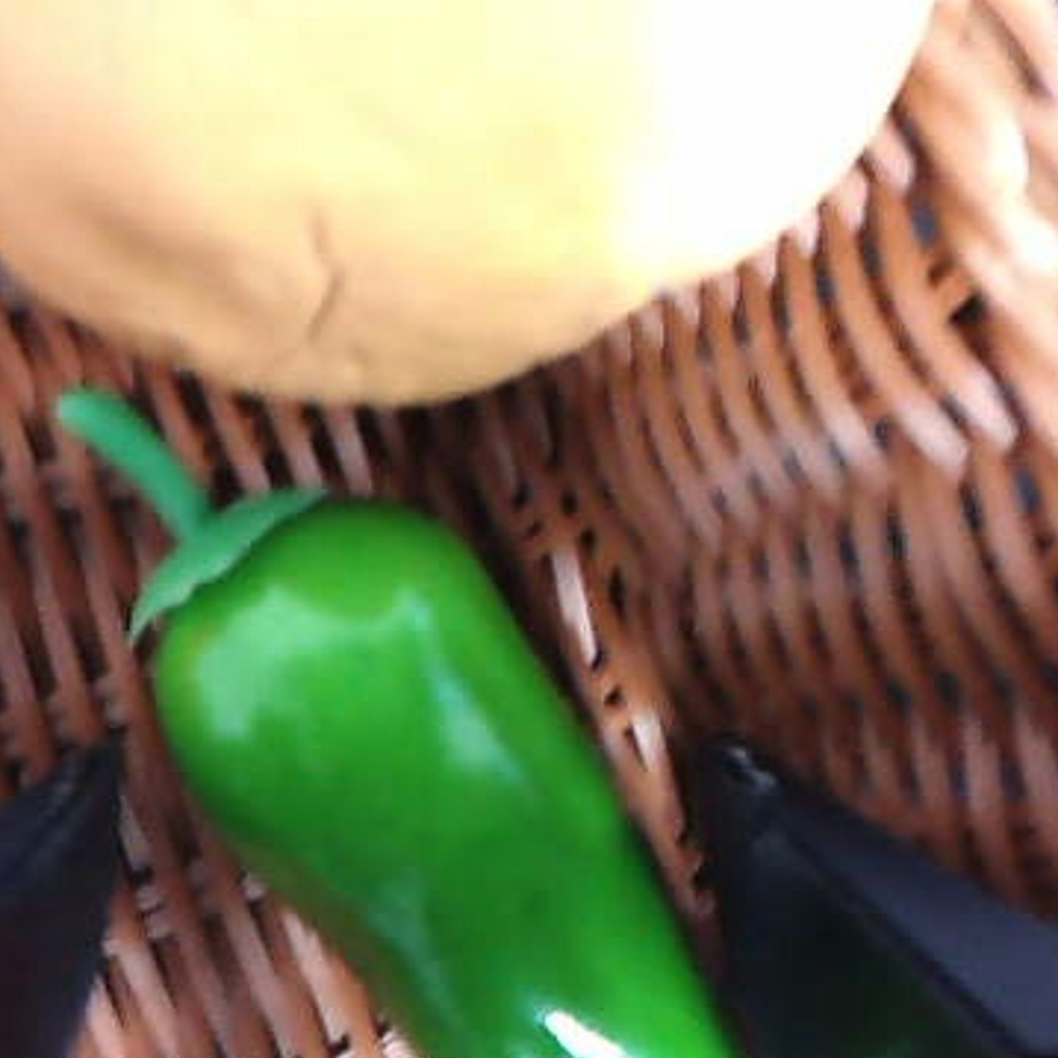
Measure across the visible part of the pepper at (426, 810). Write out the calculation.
True span ≈ 3.1 cm
Opposite edges: (284, 899), (576, 717)
Span in the image = √((576 - 284)² + (899 - 717)²) = 344 px
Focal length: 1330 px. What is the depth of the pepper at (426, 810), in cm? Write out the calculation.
Distance = focal length × true span / span in the image = 1330 × 3.1 / 344 = 12.0 cm
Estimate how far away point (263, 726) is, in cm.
11.5
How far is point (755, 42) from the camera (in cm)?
8.0
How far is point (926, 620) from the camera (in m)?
0.113
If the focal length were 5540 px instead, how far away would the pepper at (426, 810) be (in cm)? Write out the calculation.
Distance = focal length × true span / span in the image = 5540 × 3.1 / 344 = 49.9 cm
